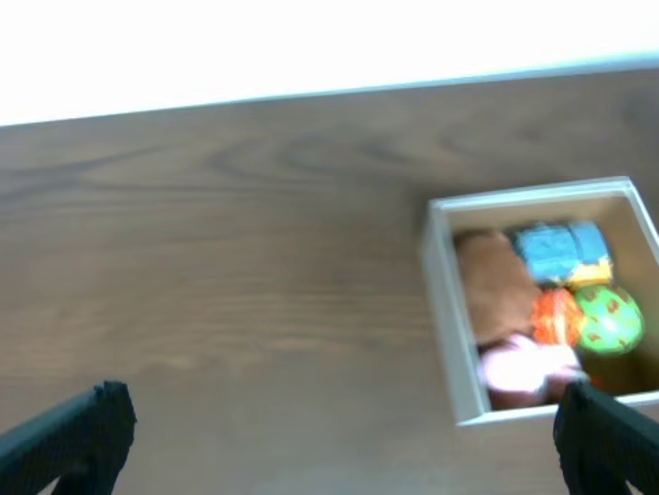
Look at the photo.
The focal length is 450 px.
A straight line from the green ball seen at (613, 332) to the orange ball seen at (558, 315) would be two inches long.
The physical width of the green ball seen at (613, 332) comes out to two inches.
